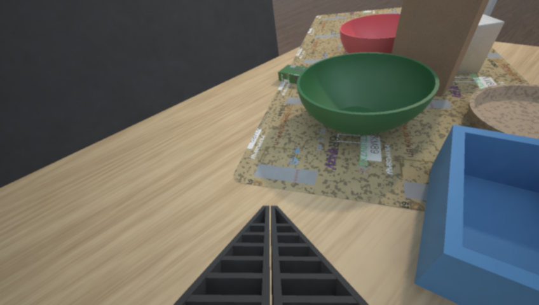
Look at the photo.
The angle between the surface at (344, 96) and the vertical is 53°.
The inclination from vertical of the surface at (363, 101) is 57°.
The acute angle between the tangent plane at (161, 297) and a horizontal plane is 0°.
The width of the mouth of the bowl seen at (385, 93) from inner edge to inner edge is 14 centimetres.
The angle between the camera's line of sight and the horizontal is 43°.
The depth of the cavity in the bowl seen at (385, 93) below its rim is 6 centimetres.
